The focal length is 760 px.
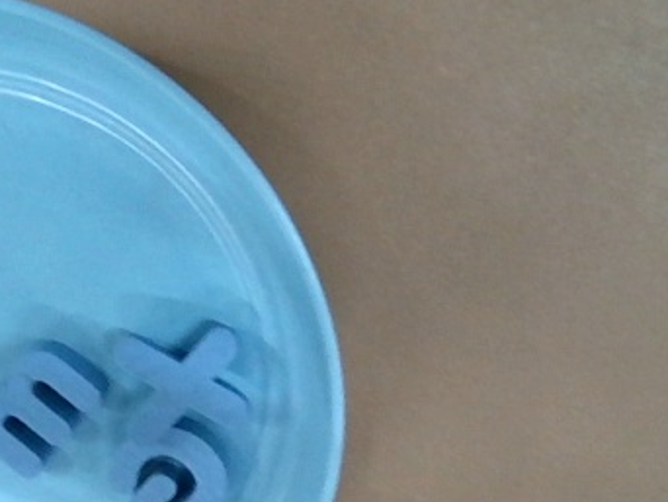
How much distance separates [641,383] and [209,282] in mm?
119

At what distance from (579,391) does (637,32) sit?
9.2 centimetres

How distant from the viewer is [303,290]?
0.182m

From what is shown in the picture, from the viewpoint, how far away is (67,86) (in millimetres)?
182

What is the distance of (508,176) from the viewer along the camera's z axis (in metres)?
0.199

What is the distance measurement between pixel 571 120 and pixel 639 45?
0.022 meters

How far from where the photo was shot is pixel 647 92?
0.642 feet

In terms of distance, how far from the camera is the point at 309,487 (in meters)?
0.193

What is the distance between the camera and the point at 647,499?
218mm

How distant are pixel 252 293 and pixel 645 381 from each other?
0.353 feet

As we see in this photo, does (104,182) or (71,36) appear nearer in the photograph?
(71,36)

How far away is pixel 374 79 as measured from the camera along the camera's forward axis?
7.64 inches

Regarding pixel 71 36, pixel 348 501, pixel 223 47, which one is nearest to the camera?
pixel 71 36

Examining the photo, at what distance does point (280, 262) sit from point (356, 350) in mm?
37

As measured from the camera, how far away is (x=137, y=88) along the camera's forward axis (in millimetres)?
180

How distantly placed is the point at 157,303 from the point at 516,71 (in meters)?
0.108

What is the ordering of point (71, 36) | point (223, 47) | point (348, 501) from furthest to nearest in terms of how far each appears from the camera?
point (348, 501) > point (223, 47) > point (71, 36)

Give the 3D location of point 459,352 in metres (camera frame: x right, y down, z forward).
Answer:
(0.034, 0.028, 0.209)

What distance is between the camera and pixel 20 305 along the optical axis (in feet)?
0.659

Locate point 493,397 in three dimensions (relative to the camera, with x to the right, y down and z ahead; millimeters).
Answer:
(43, 41, 212)

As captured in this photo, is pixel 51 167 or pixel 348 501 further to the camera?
pixel 348 501

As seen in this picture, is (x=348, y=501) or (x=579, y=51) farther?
(x=348, y=501)

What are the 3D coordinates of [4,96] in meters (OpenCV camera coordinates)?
(-0.083, -0.039, 0.186)
